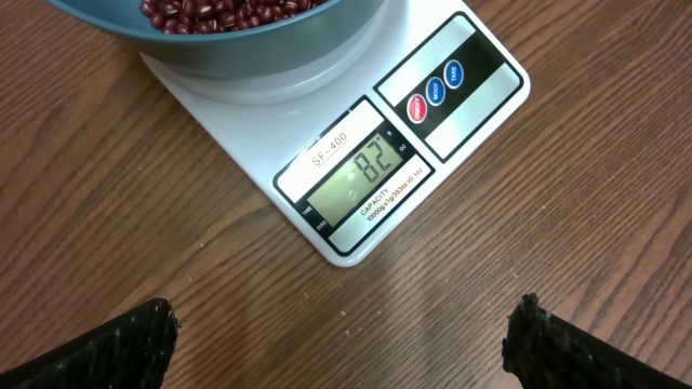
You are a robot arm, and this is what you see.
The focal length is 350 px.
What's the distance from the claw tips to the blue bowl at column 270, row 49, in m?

The fingertips are 0.092 meters from the blue bowl at column 270, row 49.

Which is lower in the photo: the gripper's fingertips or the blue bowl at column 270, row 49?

The gripper's fingertips are lower in the photo.

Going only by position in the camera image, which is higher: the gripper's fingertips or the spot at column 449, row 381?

The gripper's fingertips are higher in the camera image.

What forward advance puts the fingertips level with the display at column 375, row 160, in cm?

That'd be 10.2 centimeters.

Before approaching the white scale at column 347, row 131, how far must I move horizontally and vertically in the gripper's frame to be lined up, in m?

The alignment correction needed for the white scale at column 347, row 131 in the gripper's own frame is 0.001 meters to the right and 0.022 meters up.

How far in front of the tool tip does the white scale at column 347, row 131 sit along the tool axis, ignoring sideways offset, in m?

About 0.108 meters, forward only.

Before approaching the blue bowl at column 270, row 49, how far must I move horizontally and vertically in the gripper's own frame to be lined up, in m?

The alignment correction needed for the blue bowl at column 270, row 49 in gripper coordinates is 0.026 meters to the left and 0.064 meters up.

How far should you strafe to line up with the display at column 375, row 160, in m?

Around 0.015 meters to the right.

